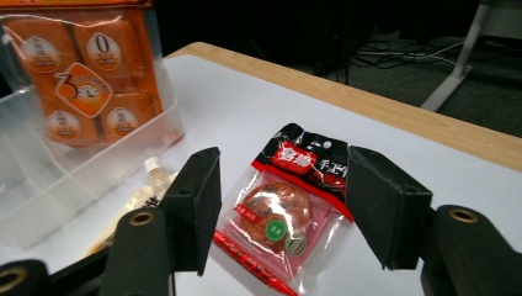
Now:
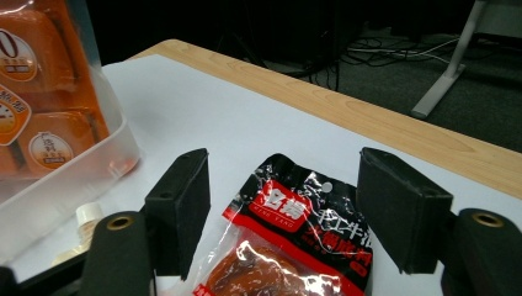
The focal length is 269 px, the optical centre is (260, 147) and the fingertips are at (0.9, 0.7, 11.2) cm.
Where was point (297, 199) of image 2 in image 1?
[305, 154]
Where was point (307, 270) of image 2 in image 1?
[312, 196]
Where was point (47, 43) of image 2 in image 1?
[128, 42]
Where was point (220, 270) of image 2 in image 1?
[252, 195]
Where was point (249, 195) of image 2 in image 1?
[270, 152]
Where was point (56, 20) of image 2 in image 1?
[135, 26]
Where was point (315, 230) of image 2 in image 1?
[318, 172]
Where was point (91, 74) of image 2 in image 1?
[154, 65]
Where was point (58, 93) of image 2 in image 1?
[132, 78]
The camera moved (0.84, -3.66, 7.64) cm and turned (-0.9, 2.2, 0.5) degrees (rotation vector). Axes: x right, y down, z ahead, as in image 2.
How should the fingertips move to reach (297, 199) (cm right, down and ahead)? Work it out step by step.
Same point in image 1: (305, 154)
Lens distortion: small
With the camera's turn undone = (305, 154) rotated by (0.9, -2.2, -0.5) degrees = (294, 149)
Shift in y = 149 − 199 = -50 px
Pixels from centre = 149 − 147 = 2 px
Depth = (focal length × move down − pixels from centre × move ahead) ÷ shift = (269 × (-3.66) − 2 × 7.64) ÷ (-50) = (-984.54 − 15.28) ÷ (-50) = -999.82 ÷ (-50) = 20.0 cm
Right of the camera = (x − centre x) × depth ÷ focal length = (297 − 260) × 20.0 ÷ 269 = 2.8 cm
Down from the camera = (y − centre y) × depth ÷ focal length = (199 − 147) × 20.0 ÷ 269 = 3.9 cm
Offset = (right, down, depth) − fingertips = (2.8, 3.9, 20.0) − (0.9, 0.7, 11.2) = (1.9, 3.2, 8.8) cm
Is that point where the fingertips would close? no
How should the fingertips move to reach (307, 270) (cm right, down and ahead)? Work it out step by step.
Same point in image 1: (312, 196)
Lens distortion: small
With the camera's turn undone = (312, 196) rotated by (0.9, -2.2, -0.5) degrees = (302, 191)
Shift in y = 191 − 270 = -79 px
Pixels from centre = 191 − 147 = 44 px
Depth = (focal length × move down − pixels from centre × move ahead) ÷ shift = (269 × (-3.66) − 44 × 7.64) ÷ (-79) = (-984.54 − 336.16) ÷ (-79) = -1320.7 ÷ (-79) = 16.7 cm
Right of the camera = (x − centre x) × depth ÷ focal length = (307 − 260) × 16.7 ÷ 269 = 2.9 cm
Down from the camera = (y − centre y) × depth ÷ focal length = (270 − 147) × 16.7 ÷ 269 = 7.6 cm
Offset = (right, down, depth) − fingertips = (2.9, 7.6, 16.7) − (0.9, 0.7, 11.2) = (2.0, 6.9, 5.5) cm
Is that point where the fingertips would close? no
